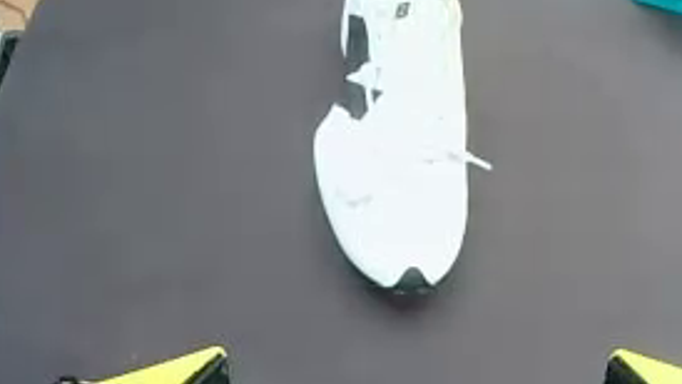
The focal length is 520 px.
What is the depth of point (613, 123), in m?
0.472
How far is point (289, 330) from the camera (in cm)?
35.2
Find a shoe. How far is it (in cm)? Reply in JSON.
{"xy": [392, 155], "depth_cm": 34.5}
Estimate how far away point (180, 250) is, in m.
0.358
